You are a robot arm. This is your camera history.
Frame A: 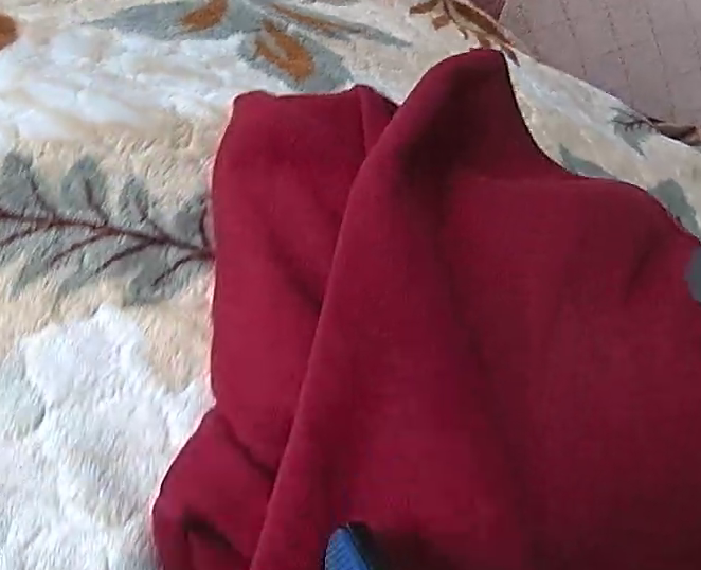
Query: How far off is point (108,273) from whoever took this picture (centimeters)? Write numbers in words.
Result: Eighteen centimetres
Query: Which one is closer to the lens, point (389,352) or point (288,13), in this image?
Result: Point (389,352)
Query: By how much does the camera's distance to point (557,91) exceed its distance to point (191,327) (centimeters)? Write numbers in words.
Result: Twenty-two centimetres
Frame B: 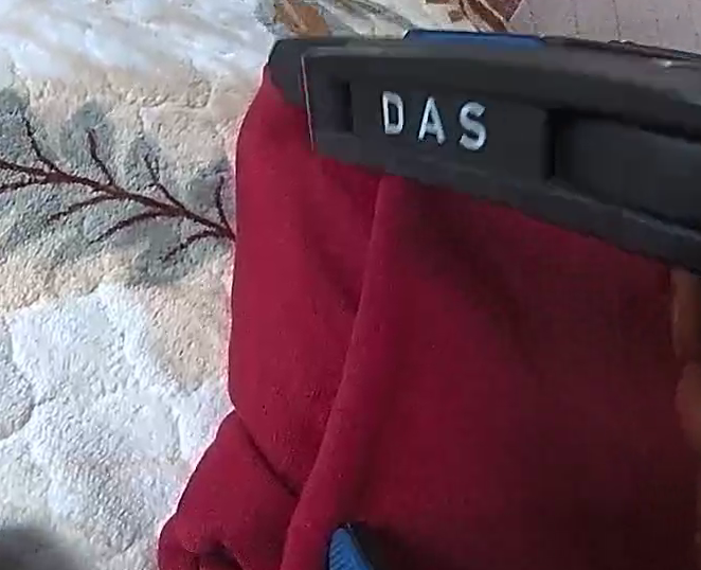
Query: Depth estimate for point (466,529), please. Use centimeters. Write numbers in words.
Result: Thirteen centimetres
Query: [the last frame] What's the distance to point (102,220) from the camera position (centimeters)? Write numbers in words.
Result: Sixteen centimetres
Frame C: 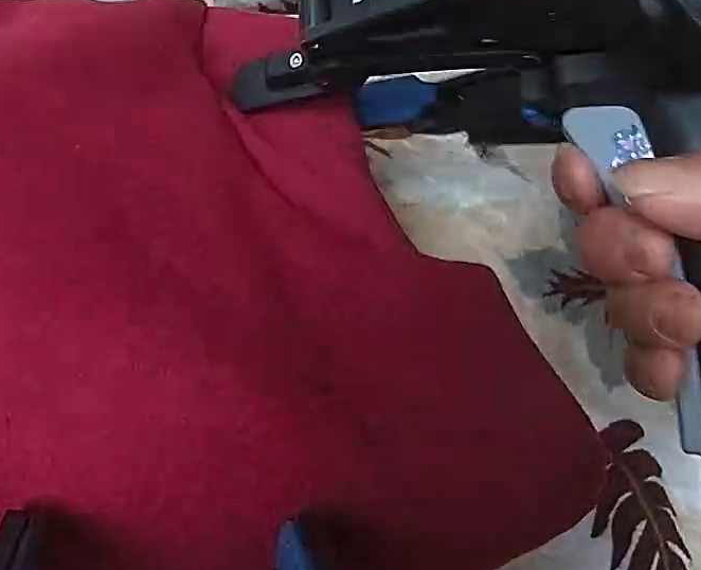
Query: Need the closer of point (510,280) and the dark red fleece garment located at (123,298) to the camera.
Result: The dark red fleece garment located at (123,298)
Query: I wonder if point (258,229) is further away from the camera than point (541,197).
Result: No
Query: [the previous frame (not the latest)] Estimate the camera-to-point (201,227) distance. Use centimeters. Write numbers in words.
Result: Seventeen centimetres
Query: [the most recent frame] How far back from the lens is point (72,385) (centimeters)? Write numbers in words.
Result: Eleven centimetres
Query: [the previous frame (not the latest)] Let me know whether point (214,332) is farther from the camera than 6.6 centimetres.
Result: Yes
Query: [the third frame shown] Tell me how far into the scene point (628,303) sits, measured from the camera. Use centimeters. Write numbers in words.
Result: Fifteen centimetres
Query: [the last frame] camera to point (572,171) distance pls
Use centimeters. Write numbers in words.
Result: Sixteen centimetres
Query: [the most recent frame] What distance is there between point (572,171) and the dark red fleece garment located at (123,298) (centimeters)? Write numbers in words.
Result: Eleven centimetres
